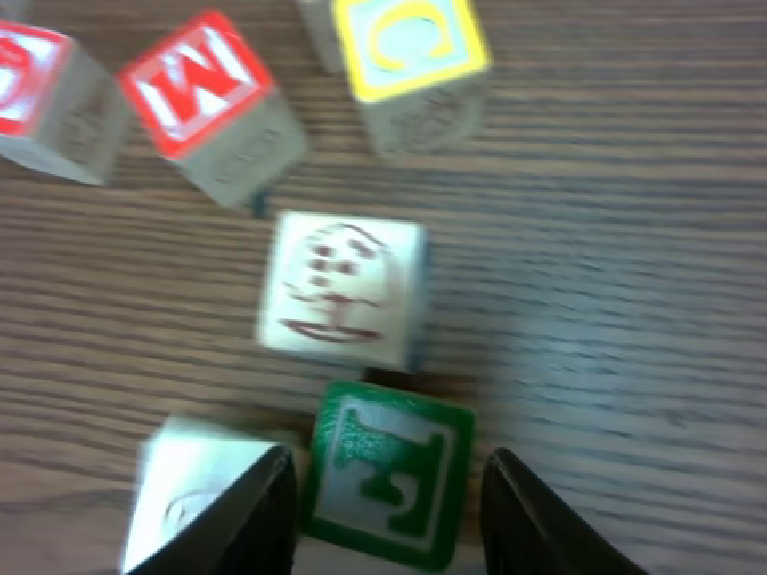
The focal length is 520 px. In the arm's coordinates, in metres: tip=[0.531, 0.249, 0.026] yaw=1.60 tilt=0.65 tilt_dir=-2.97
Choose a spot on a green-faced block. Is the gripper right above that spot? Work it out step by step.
Green-faced block: pixel (393, 436)
Going straight down, the gripper lands at: (386, 474)
Offset right in the image: about 0.001 m
Offset up in the image: about 0.007 m
Image right, in the arm's axes = (cos(yaw), sin(yaw)) = (cos(1.60), sin(1.60)) = (-0.029, 1.000)
Image up, in the arm's axes = (-sin(yaw), cos(yaw)) = (-1.000, -0.029)
Move = offset right * image right + offset up * image up = 0.001 * (-0.029, 1.000) + 0.007 * (-1.000, -0.029) = (-0.007, 0.001) m
Target = tip + move = (0.531, 0.249) + (-0.007, 0.001) = (0.524, 0.250) m
Distance to move = sqrt((-0.007)^2 + 0.001^2) = 0.007 m
Lined up (within 0.02 m)? 0.007 < 0.02, so yes
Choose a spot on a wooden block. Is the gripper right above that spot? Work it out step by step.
Wooden block: pixel (27, 96)
Going straight down, the gripper lands at: (386, 474)
Offset right in the image: about -0.089 m
Offset up in the image: about 0.086 m
Image right, in the arm's axes = (cos(yaw), sin(yaw)) = (cos(1.60), sin(1.60)) = (-0.029, 1.000)
Image up, in the arm's axes = (-sin(yaw), cos(yaw)) = (-1.000, -0.029)
Move = offset right * image right + offset up * image up = -0.089 * (-0.029, 1.000) + 0.086 * (-1.000, -0.029) = (-0.083, -0.091) m
Target = tip + move = (0.531, 0.249) + (-0.083, -0.091) = (0.448, 0.158) m
Distance to move = sqrt((-0.083)^2 + (-0.091)^2) = 0.123 m
Lined up (within 0.02 m)? 0.123 >= 0.02, so no
